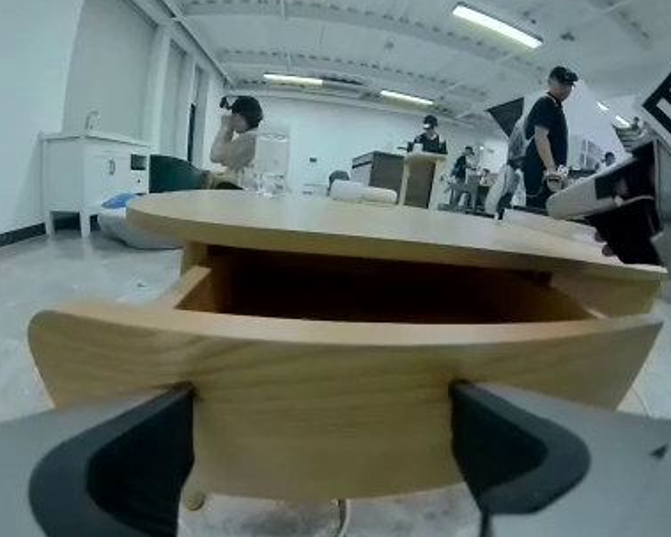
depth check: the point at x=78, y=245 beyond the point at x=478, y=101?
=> no
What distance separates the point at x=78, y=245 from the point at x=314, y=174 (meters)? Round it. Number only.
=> 4.8
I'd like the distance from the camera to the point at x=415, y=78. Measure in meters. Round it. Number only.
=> 4.5
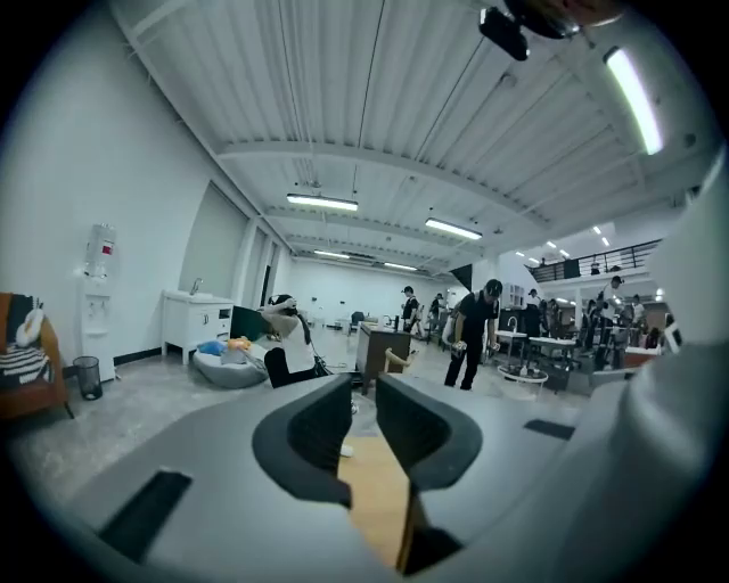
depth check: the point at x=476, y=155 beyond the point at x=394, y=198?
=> no
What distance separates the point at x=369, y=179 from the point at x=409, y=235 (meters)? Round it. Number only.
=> 1.8
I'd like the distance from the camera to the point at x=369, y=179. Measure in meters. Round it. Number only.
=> 2.4
